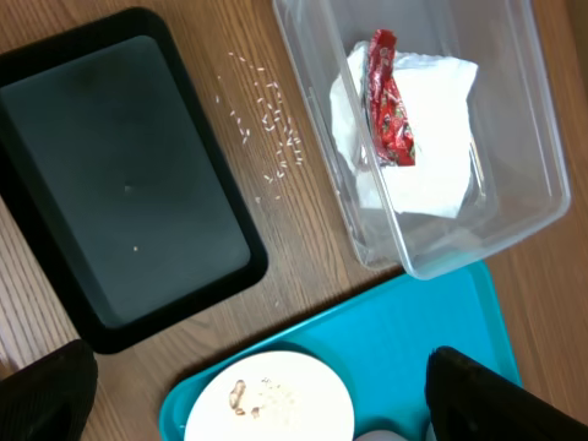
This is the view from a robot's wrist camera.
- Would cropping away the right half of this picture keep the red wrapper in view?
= no
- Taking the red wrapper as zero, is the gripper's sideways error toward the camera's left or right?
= left
